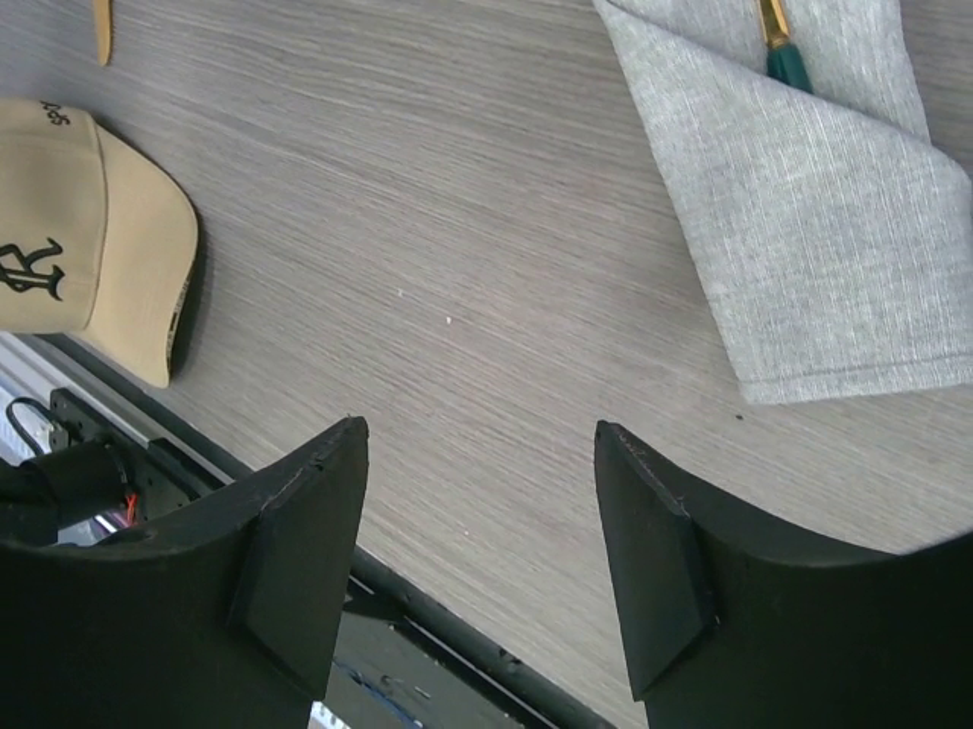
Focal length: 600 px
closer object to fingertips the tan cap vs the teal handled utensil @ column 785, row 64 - the teal handled utensil
